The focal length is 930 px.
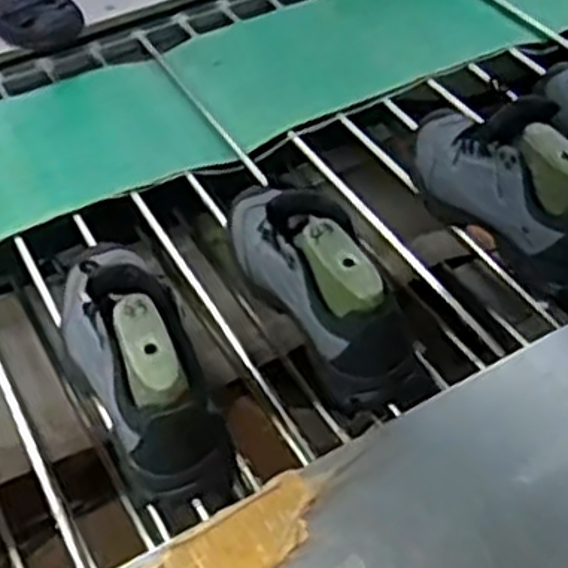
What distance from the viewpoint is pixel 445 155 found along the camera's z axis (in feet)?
3.466

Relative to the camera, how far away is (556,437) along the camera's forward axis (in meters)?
0.787

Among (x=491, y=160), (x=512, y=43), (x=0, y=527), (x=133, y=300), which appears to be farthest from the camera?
(x=512, y=43)

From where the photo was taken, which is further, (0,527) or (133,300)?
(0,527)

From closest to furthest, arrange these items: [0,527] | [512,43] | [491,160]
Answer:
[491,160], [0,527], [512,43]

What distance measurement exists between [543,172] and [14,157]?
0.691m

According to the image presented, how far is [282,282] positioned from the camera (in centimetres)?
91.1

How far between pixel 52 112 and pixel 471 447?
31.22 inches

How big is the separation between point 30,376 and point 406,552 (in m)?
0.884

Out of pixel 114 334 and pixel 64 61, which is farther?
pixel 64 61

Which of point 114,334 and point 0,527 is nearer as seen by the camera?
point 114,334

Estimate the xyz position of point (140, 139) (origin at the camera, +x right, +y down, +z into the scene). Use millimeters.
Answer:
(-187, -190, 1230)

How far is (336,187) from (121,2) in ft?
1.925

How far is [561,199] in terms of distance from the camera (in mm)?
914

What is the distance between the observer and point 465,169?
3.339 ft

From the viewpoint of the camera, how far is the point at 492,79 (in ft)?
4.121

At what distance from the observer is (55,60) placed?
141.3 centimetres

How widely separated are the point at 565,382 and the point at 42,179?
707 millimetres

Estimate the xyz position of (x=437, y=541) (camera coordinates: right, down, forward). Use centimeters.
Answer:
(12.0, 20.0, 72.8)

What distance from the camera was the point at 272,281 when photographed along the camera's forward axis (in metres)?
0.944

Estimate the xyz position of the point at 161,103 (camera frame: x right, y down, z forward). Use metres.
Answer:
(-0.167, -0.248, 1.285)

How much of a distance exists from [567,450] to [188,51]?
903 millimetres

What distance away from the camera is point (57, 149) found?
1.239 meters
